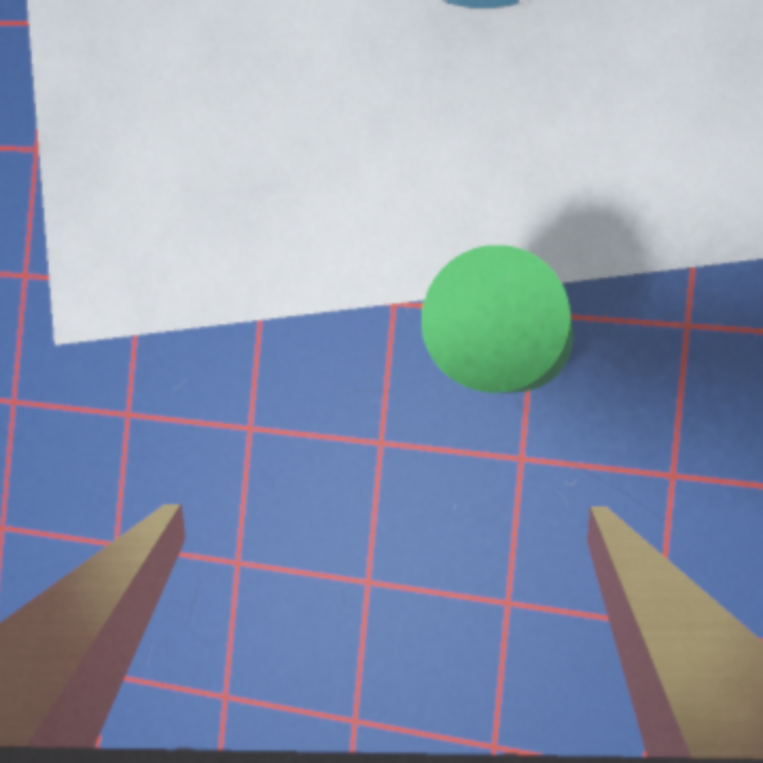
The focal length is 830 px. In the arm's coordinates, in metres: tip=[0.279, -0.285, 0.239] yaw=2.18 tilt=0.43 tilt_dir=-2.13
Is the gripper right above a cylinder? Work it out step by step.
Cylinder: pixel (497, 321)
Going straight down, the gripper lands at: (481, 458)
Error right in the picture ≈ 0.014 m
Error up in the picture ≈ 0.044 m
Picture right, in the arm's axes = (cos(yaw), sin(yaw)) = (cos(2.18), sin(2.18)) = (-0.572, 0.820)
Picture up, in the arm's axes = (-sin(yaw), cos(yaw)) = (-0.820, -0.572)
Move = error right × picture right + error up × picture up = 0.014 × (-0.572, 0.820) + 0.044 × (-0.820, -0.572) = (-0.044, -0.014) m
Target = tip + move = (0.279, -0.285) + (-0.044, -0.014) = (0.235, -0.299) m
Length of the move = √((-0.044)² + (-0.014)²) = 0.046 m
Lined up (within 0.02 m)? 0.046 ≥ 0.02, so no
